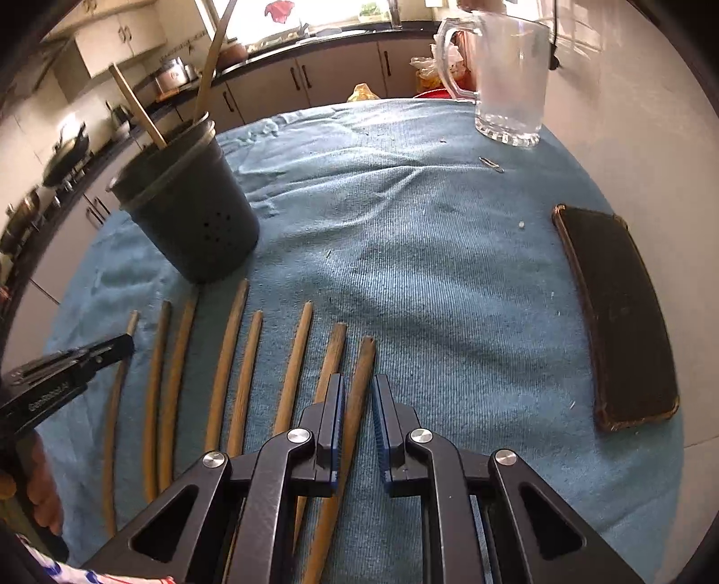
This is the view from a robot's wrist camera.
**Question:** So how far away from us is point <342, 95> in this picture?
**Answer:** Somewhere near 99.7 cm.

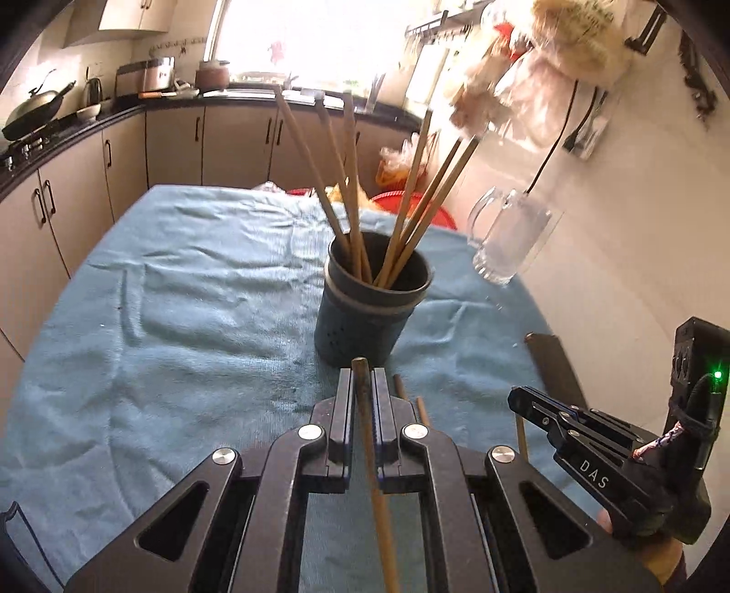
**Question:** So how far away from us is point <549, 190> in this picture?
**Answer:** Somewhere near 51.7 cm.

